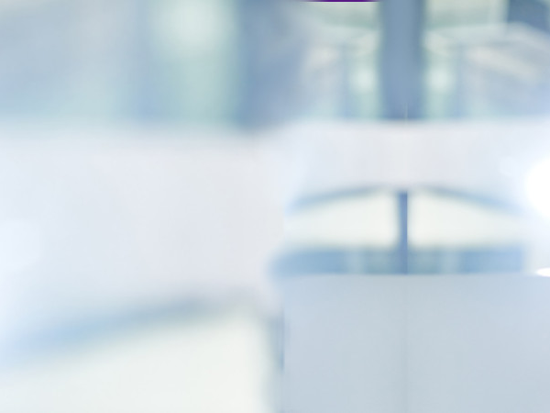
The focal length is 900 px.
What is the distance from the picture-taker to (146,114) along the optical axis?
165 centimetres

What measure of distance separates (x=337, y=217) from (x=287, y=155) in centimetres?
22

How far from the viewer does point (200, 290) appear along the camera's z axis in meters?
1.86

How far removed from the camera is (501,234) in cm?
310

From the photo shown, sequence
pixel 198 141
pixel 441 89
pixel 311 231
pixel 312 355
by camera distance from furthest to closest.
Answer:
pixel 441 89, pixel 311 231, pixel 198 141, pixel 312 355

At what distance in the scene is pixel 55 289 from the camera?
4.98 ft

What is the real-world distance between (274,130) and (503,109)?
1467 millimetres

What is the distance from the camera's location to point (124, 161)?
1602 millimetres

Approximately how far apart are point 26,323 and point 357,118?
91 centimetres

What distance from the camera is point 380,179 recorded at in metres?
2.07

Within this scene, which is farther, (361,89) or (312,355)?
(361,89)

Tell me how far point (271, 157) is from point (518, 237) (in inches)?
56.7

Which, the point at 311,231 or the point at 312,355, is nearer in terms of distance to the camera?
the point at 312,355

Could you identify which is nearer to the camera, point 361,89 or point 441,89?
point 361,89

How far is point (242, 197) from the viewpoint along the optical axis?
1.92 metres

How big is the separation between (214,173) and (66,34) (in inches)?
17.7

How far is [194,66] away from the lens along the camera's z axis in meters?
1.74

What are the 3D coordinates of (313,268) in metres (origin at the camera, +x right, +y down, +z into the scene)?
(0.09, 0.15, 2.17)

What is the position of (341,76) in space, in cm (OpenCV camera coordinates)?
(15, -30, 211)

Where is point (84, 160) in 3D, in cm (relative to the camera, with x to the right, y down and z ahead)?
(-28, -7, 153)

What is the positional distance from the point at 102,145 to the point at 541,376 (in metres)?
0.79

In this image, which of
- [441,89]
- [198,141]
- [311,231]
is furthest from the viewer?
[441,89]

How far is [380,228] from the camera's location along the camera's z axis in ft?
6.82
